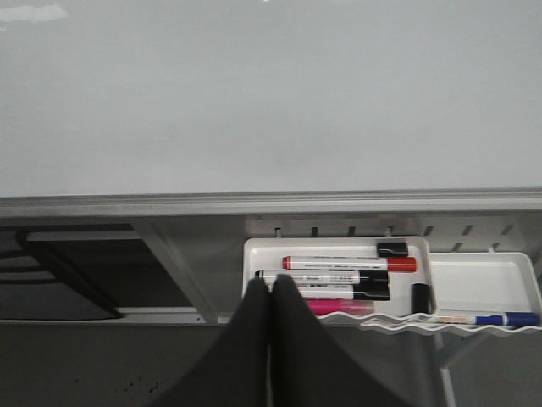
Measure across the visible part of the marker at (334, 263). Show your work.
Physical span ≈ 14.0 cm
Edge pixels: (283, 263), (416, 264)
Span in the image = √((416 - 283)² + (264 - 263)²) = 133 px
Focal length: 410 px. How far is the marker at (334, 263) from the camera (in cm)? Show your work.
Depth = focal length · physical span / span in the image = 410 · 14.0 / 133 = 43.2 cm
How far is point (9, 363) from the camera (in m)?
1.078
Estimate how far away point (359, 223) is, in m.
0.422
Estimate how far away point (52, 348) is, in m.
1.092
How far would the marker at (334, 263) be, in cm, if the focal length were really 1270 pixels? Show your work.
Depth = focal length · physical span / span in the image = 1270 · 14.0 / 133 = 133.7 cm
